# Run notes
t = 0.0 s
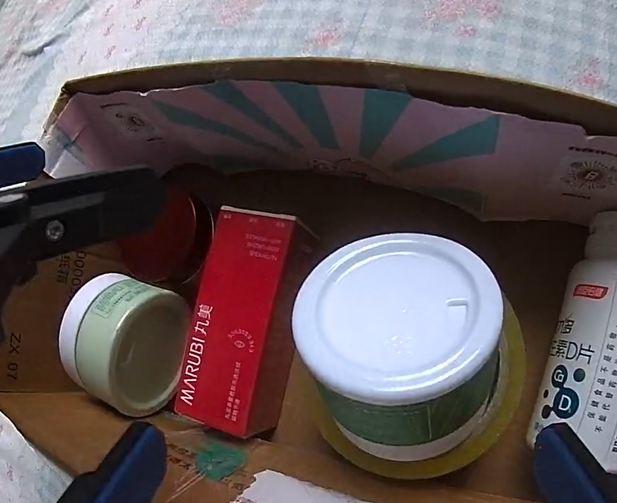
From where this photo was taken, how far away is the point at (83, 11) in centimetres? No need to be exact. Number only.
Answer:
40
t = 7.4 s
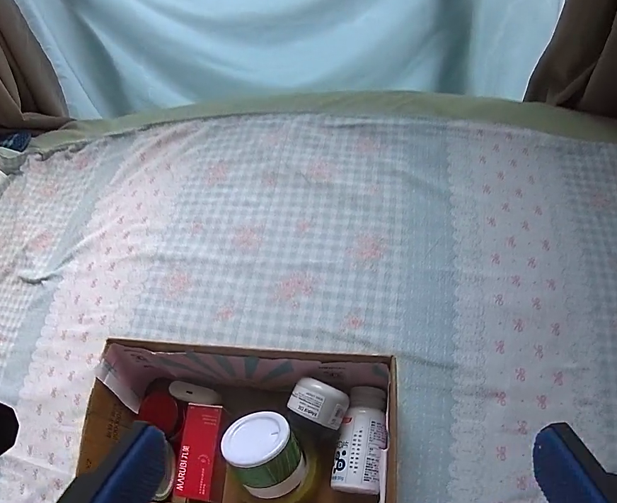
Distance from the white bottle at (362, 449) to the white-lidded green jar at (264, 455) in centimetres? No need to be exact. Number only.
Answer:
9
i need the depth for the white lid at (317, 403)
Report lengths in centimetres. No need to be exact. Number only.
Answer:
38
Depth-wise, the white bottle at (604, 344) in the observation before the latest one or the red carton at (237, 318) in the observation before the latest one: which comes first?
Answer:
white bottle
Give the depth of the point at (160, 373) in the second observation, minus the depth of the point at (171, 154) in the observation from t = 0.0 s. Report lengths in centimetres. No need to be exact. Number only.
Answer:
23
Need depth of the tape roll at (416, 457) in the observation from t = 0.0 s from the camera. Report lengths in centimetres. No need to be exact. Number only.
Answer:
14
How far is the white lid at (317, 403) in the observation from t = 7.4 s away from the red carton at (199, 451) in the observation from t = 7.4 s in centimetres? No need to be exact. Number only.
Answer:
14
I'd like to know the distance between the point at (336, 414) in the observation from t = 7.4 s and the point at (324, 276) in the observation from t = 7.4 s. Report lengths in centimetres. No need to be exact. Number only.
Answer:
20
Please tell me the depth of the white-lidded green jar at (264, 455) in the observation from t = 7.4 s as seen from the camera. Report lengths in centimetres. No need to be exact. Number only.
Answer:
35
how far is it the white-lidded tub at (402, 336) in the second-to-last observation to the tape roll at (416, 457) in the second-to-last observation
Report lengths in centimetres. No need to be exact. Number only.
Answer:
5
